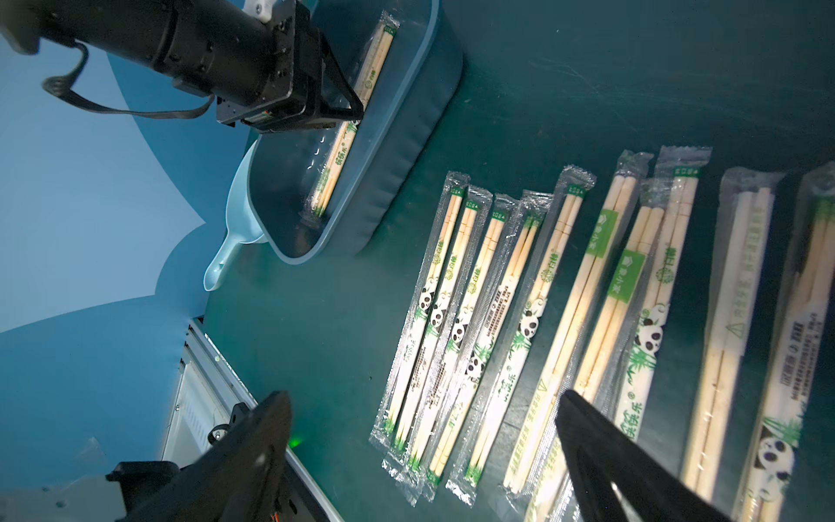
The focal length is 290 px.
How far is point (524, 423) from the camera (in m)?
0.19
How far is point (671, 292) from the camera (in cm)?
16.1
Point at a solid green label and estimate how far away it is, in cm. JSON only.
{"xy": [627, 270], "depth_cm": 17.2}
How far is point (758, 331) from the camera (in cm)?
14.1
